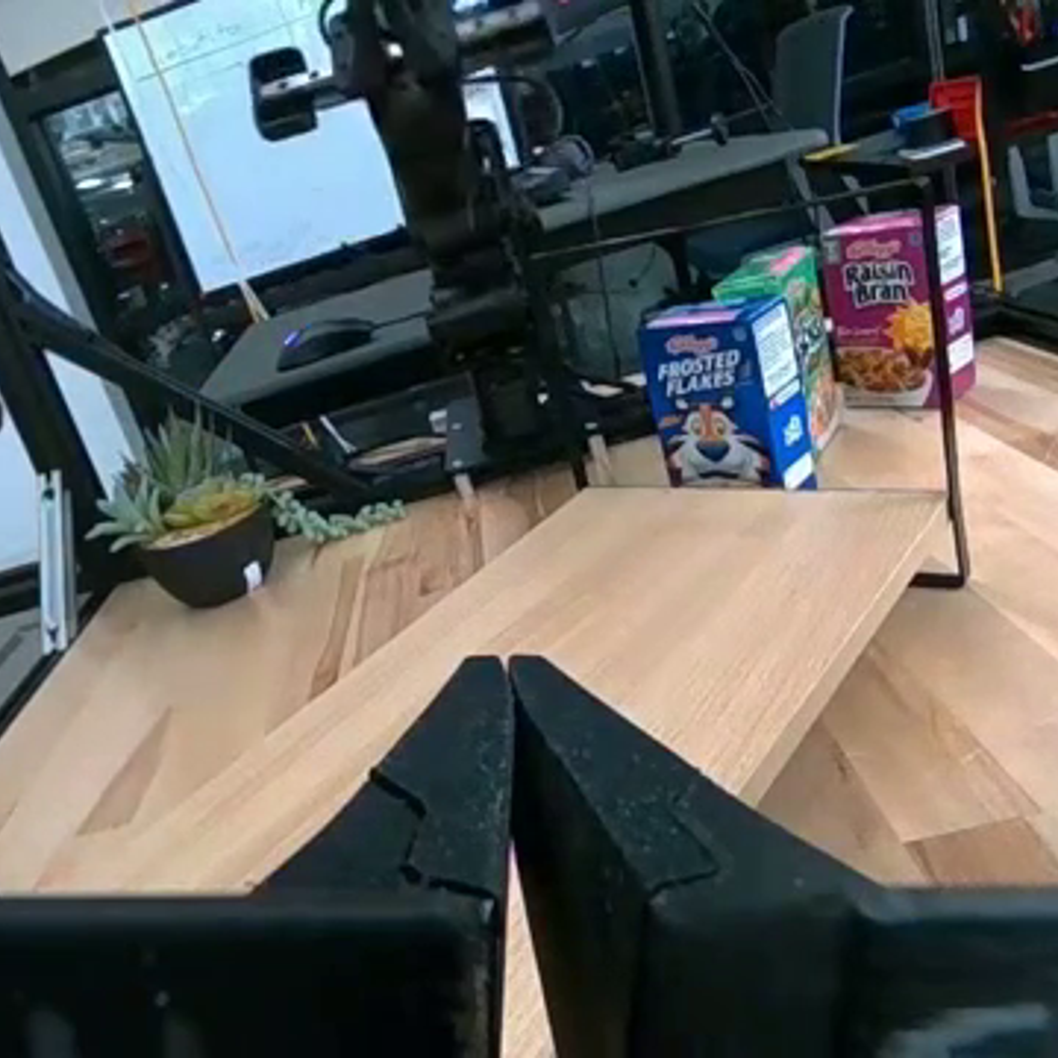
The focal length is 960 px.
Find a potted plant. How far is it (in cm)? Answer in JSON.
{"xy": [192, 512], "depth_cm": 67.7}
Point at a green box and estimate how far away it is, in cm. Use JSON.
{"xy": [774, 274], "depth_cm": 53.0}
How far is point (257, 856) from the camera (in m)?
0.335
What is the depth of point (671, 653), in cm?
37.3
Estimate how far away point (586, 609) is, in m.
0.424
